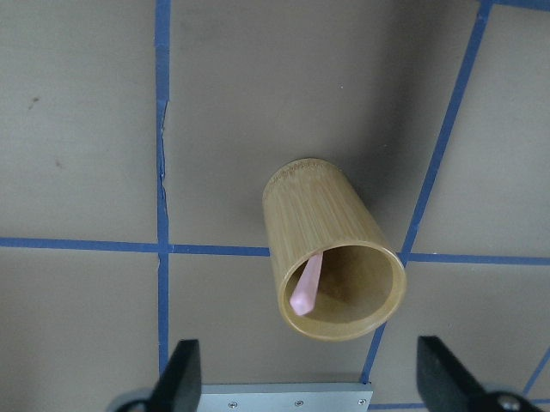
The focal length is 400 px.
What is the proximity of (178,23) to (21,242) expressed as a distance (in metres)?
0.23

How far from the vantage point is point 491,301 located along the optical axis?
44.7cm

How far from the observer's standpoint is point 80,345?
415 mm

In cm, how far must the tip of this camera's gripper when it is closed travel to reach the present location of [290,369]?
33.5

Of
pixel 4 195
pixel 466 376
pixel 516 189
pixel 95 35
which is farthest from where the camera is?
pixel 516 189

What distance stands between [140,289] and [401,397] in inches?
14.19

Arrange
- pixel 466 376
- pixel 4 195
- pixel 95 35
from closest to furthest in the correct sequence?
pixel 466 376
pixel 95 35
pixel 4 195

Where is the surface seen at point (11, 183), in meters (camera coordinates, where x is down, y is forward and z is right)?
(-0.019, 0.324, -0.216)

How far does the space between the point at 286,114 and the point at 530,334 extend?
41.0 cm

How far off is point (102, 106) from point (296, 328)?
217mm

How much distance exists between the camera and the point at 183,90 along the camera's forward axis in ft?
1.00

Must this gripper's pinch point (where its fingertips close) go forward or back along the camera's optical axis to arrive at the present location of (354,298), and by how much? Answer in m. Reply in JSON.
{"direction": "forward", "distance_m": 0.131}

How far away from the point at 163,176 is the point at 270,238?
0.11 metres

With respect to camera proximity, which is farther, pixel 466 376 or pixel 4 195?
pixel 4 195

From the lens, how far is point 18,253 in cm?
35.6

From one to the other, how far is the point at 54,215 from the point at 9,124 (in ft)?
0.27

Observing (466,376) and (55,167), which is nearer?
(466,376)

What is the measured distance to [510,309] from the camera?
1.498 ft

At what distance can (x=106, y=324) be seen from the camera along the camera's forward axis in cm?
40.6

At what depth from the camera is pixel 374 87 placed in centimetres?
31.9

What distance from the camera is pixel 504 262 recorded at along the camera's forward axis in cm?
42.1

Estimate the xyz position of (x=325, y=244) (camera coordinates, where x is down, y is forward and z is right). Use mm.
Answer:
(22, 233, 28)

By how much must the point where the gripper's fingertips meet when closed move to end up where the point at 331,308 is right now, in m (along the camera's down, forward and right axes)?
(0.016, 0.128, 0.027)

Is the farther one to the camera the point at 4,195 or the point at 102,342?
the point at 102,342

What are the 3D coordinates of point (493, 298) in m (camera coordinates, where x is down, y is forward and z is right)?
(0.103, 0.445, 0.242)

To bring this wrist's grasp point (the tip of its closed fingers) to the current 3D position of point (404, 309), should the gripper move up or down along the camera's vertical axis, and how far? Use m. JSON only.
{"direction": "down", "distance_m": 0.056}

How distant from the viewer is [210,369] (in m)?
0.45
